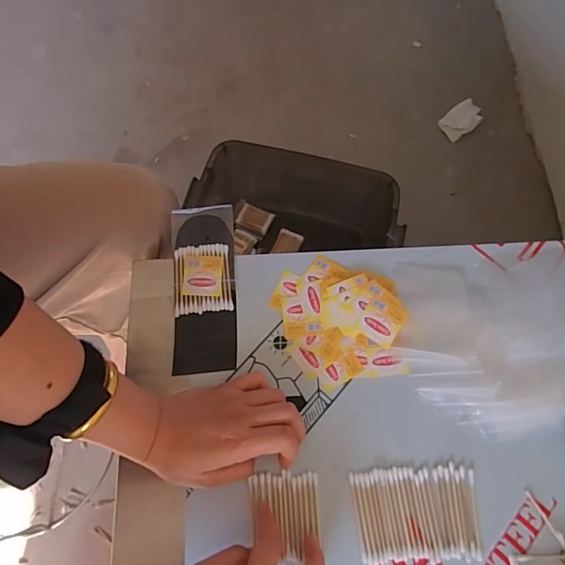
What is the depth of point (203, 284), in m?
0.435
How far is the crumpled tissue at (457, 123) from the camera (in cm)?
103.5
